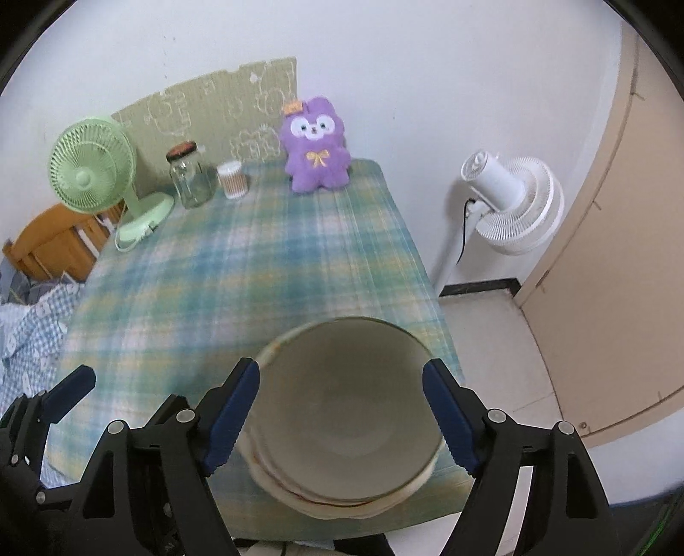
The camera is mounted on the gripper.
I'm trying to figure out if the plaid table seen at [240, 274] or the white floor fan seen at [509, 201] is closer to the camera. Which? plaid table
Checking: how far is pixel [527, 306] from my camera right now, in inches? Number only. 43.5
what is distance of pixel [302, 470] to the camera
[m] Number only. 0.136
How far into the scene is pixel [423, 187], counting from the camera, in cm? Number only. 70.6
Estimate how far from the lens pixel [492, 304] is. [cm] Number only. 119.1
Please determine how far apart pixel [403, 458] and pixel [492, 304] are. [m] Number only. 1.290
